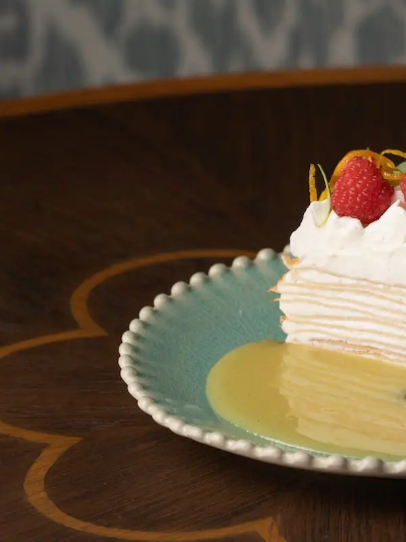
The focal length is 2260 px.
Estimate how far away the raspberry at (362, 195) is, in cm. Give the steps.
Endpoints: (367, 158), (341, 216)
True size ≈ 2.0 cm
Size in pixels = √((367 − 341)² + (216 − 158)²) = 64 px
Distance from the camera = focal length × true size / size in pixels = 2260 × 2.0 / 64 = 70.6 cm
